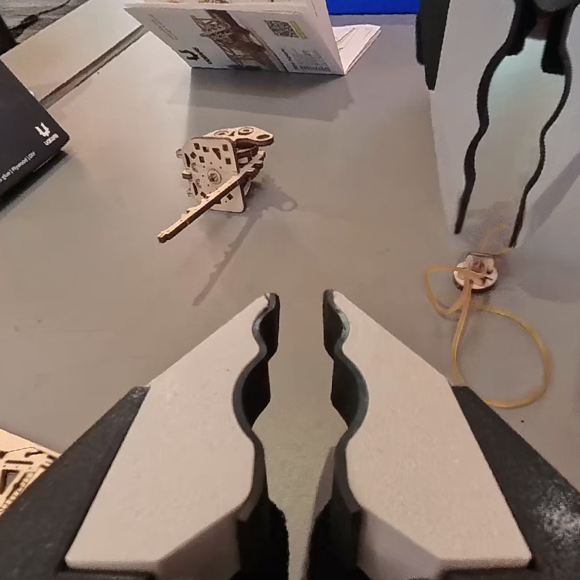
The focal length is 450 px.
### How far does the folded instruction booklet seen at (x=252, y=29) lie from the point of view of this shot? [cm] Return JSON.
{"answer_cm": 37.8}

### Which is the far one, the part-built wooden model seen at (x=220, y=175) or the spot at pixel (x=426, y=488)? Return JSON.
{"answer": "part-built wooden model seen at (x=220, y=175)"}

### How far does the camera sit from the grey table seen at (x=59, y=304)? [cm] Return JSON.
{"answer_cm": 27.2}

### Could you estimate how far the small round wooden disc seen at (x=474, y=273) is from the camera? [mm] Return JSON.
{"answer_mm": 226}

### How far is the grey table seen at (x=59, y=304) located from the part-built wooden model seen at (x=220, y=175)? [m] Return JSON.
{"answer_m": 0.122}

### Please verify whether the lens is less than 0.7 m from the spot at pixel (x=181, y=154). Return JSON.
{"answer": true}

